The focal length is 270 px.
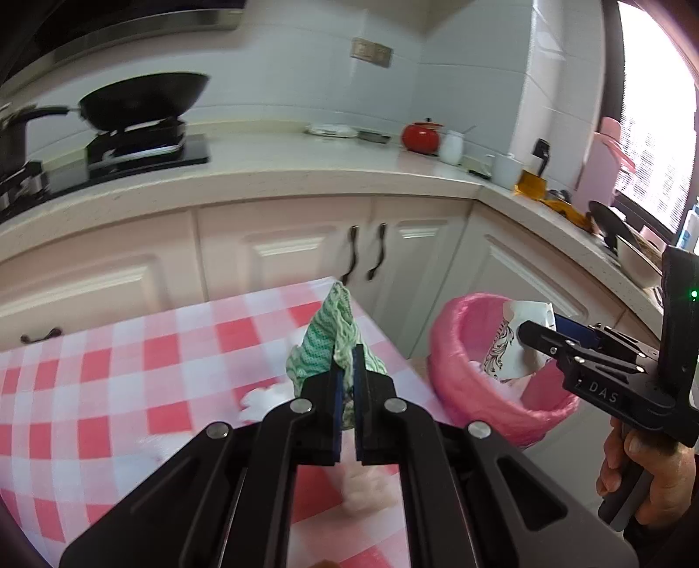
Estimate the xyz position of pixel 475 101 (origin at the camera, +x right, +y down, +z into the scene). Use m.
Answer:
(0.430, -0.632, 0.680)

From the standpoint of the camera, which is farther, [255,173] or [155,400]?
[255,173]

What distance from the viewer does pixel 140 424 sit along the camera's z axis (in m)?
0.20

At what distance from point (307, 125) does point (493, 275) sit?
75.0 cm

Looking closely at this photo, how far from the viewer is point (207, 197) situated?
284 mm

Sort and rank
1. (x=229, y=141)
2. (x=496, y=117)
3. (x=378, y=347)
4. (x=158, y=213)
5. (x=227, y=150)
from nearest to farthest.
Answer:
(x=158, y=213), (x=378, y=347), (x=227, y=150), (x=229, y=141), (x=496, y=117)

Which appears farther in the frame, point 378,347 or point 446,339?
point 378,347

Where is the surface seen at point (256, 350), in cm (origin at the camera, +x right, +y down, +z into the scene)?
(-11.9, 8.2, 33.0)

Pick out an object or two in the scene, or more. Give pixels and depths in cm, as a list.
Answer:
- green wavy cloth [337, 337]: 11.5 cm
- checked counter [131, 372]: 25.1 cm

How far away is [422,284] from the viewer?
2.305 feet

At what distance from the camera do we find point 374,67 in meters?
0.77

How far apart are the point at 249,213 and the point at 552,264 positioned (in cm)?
57.3

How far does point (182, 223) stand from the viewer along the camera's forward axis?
30.8 cm

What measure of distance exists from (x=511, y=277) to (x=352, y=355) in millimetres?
571

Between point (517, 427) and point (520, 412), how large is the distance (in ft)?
0.09

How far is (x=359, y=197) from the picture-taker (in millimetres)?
435

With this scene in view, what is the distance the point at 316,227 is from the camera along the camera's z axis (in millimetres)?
432

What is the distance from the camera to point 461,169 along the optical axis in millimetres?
691
